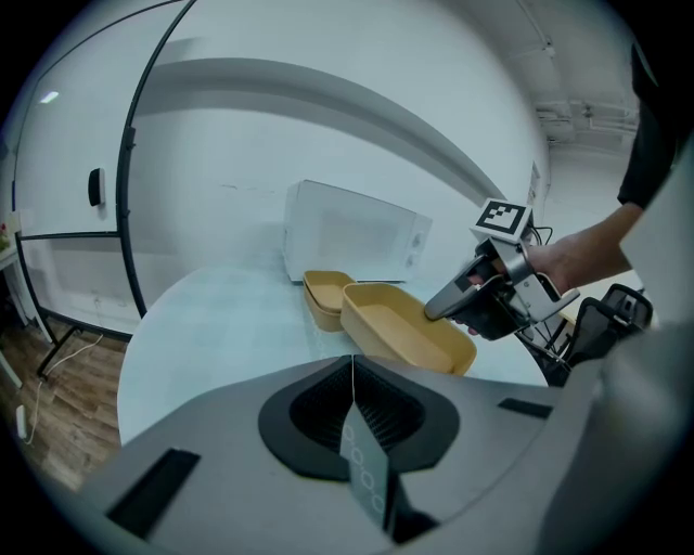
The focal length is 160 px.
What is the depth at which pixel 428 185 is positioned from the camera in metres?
0.858

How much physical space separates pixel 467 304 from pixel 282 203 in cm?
73.5

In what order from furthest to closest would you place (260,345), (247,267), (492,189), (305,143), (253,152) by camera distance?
(492,189) > (305,143) > (253,152) > (247,267) > (260,345)

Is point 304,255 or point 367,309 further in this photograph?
point 304,255

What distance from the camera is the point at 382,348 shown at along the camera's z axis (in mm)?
156

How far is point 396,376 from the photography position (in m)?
0.077

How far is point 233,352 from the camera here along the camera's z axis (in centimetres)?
19.4

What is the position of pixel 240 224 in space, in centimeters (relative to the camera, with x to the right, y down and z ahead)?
(-47.6, -22.7, 62.1)

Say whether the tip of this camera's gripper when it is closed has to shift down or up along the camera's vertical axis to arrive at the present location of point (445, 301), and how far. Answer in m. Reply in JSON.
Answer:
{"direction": "up", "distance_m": 0.021}

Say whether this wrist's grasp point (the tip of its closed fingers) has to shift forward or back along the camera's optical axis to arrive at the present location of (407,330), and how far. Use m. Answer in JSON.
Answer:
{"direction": "forward", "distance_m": 0.120}

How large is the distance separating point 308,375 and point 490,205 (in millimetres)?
273

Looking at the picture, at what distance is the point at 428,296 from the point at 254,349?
53.9 cm

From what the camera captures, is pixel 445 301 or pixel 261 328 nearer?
pixel 445 301

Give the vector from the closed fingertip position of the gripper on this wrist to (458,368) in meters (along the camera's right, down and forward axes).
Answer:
(0.122, 0.056, 0.050)

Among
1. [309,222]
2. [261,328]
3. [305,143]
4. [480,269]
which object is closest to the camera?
[480,269]

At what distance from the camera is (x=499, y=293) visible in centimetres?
15.9

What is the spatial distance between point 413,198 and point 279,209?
2.380ft

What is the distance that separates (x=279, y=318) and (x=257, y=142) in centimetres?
70.9

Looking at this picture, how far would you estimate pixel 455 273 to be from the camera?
132.4cm

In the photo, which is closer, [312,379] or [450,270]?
[312,379]

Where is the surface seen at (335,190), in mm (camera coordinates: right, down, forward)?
(-31, -199, 349)

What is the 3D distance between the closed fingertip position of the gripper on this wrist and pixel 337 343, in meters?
0.171

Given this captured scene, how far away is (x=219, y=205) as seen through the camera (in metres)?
0.556

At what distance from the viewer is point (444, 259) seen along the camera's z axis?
1.174 metres

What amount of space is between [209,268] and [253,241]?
0.318 m

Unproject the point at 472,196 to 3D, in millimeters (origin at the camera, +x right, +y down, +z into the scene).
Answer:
(955, -624, 1023)

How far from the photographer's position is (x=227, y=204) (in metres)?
0.567
